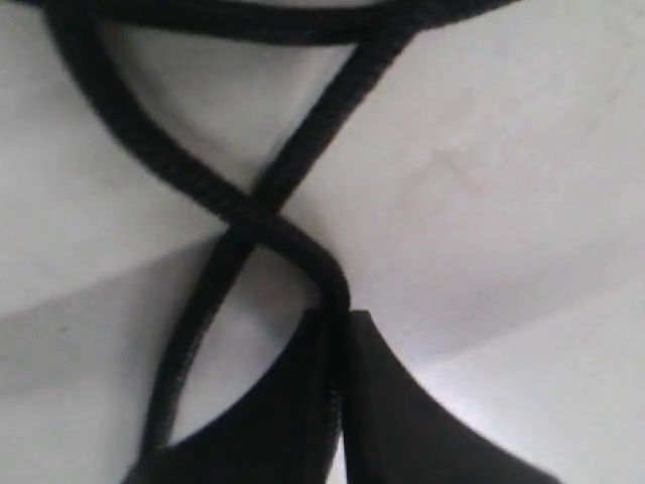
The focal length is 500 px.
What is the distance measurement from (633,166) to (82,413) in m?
0.149

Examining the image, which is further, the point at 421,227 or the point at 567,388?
the point at 567,388

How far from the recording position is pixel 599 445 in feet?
0.655

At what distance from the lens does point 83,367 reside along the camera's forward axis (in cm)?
10.6

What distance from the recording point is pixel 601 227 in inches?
5.48

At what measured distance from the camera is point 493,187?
0.119m

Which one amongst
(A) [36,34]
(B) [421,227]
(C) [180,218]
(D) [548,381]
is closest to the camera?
(A) [36,34]

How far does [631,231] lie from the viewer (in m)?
0.144

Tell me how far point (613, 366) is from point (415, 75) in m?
0.139

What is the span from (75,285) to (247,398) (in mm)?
43

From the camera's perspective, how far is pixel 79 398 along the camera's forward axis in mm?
110

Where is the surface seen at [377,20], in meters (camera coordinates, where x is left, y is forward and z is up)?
(-0.010, 0.088, 0.035)

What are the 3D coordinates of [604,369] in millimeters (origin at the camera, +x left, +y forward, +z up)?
(-98, 174, -52)

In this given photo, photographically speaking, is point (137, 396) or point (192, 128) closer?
point (192, 128)

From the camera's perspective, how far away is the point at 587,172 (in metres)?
0.127

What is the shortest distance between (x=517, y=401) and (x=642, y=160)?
0.085m

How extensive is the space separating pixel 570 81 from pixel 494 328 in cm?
7.1

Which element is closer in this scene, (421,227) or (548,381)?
(421,227)

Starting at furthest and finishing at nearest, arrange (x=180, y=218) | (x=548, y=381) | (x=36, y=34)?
(x=548, y=381)
(x=180, y=218)
(x=36, y=34)

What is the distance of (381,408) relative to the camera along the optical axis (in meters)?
0.075

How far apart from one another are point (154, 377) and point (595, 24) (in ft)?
0.405

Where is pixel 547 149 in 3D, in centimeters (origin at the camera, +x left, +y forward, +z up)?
(-5.4, 11.9, 1.7)

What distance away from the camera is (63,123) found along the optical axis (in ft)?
0.267
